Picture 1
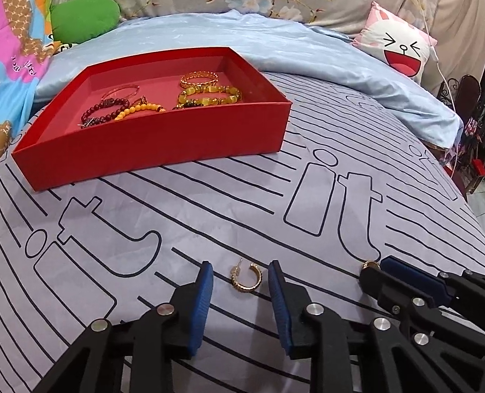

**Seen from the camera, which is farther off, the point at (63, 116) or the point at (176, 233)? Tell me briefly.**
My answer is the point at (63, 116).

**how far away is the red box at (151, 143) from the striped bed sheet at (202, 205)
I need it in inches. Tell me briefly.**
Roughly 2.4 inches.

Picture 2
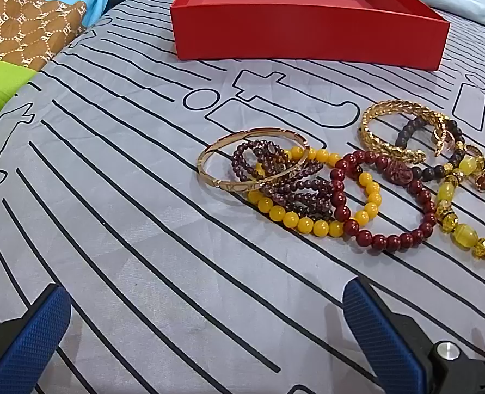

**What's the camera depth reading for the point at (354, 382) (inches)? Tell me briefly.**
Its depth is about 4.3 inches.

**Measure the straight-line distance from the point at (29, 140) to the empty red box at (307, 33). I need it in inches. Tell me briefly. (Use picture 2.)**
They're about 8.9 inches apart.

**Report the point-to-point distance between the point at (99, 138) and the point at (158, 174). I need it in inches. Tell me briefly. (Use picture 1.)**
I'd say 2.2 inches.

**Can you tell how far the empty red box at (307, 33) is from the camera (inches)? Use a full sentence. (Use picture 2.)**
The camera is 9.5 inches from the empty red box at (307, 33).

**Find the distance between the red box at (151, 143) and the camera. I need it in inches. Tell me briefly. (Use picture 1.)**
About 6.1 inches from the camera.

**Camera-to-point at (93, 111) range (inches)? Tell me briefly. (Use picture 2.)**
I'd say 8.6 inches.

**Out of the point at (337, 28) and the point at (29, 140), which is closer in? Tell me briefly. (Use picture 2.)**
Looks like the point at (29, 140).

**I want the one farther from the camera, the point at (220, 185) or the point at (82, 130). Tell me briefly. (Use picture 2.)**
Farther: the point at (82, 130)

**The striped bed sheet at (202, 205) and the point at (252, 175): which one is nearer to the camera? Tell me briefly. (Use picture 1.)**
That would be the striped bed sheet at (202, 205).

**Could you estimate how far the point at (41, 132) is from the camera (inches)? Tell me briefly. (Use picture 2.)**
8.0 inches.

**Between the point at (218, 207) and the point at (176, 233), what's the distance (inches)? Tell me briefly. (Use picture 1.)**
Best guess: 1.4 inches.

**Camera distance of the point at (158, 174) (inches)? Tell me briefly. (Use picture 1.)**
The point at (158, 174) sits about 6.7 inches away.

